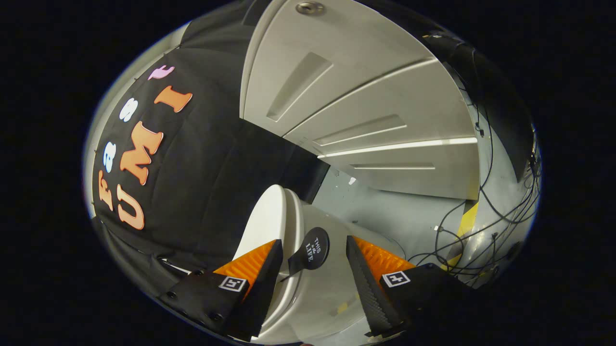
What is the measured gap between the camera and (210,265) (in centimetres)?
91.6

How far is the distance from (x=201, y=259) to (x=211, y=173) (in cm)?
84.1

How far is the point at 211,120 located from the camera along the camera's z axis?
0.73m

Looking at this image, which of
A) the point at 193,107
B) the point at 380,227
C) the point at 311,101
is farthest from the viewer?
the point at 193,107

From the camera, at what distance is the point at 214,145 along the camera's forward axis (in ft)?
2.57

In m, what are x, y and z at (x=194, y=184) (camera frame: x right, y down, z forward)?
(-0.718, 0.034, 0.760)

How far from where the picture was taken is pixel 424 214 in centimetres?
40.7

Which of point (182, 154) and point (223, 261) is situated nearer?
point (182, 154)

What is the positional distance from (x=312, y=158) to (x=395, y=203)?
0.74 meters

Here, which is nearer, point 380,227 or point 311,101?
point 311,101

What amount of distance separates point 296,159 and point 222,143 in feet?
1.67

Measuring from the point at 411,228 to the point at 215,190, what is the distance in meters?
1.02

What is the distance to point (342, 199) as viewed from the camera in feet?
2.53

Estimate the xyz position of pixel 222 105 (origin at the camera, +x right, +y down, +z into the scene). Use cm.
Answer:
(-54.6, -51.8, 73.9)

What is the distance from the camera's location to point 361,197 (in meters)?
0.67

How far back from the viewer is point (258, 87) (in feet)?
0.59

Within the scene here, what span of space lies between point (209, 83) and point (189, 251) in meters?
1.36

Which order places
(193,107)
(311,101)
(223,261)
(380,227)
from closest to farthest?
(311,101) → (380,227) → (193,107) → (223,261)

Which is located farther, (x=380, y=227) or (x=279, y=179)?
(x=279, y=179)

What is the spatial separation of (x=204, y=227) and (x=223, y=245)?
228 mm

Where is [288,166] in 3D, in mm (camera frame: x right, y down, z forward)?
(-168, -104, 1057)

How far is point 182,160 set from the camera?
0.69 metres

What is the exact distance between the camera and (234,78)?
0.71 meters
